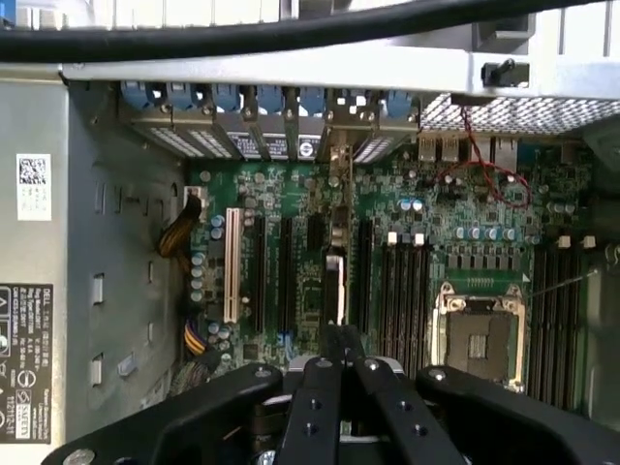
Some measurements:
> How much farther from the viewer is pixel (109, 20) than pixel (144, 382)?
7.4 cm
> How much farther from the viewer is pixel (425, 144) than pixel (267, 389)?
18.4 cm
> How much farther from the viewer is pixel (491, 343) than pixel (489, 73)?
15.6 cm
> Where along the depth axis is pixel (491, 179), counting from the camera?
30.3 cm
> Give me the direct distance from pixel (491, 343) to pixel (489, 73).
23.0 cm
